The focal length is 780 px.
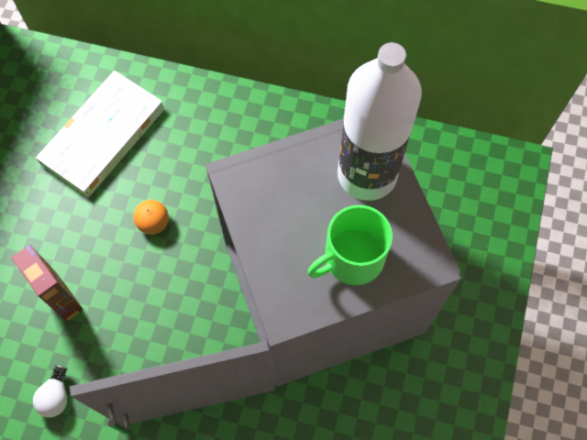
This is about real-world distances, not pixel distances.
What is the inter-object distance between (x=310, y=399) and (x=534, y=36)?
75.0cm

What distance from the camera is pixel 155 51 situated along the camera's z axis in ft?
5.837

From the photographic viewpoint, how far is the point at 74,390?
1038 millimetres

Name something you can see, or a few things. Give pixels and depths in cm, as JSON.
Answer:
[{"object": "box", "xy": [100, 134], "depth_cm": 151.4}, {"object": "bottle", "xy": [378, 124], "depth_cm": 92.6}, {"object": "bulb", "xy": [51, 394], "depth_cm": 130.9}, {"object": "mug", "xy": [355, 244], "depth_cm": 111.0}]

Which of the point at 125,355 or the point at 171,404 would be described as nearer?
the point at 171,404

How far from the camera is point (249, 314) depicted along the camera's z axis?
4.644 feet

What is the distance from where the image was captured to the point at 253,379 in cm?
122.8

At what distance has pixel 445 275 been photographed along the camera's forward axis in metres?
1.097

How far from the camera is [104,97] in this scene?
1.544 metres

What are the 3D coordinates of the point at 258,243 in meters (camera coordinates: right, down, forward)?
(-0.051, 0.033, 1.115)

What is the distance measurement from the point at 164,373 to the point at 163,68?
0.772 metres

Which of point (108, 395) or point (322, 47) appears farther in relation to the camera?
point (322, 47)

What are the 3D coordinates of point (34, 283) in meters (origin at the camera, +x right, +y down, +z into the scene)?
(-0.423, 0.104, 1.258)

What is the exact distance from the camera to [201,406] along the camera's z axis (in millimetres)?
1344

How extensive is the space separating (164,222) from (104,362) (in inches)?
10.86

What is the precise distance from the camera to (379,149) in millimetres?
987

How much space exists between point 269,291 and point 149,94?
0.628 m

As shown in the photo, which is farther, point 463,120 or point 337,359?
point 463,120
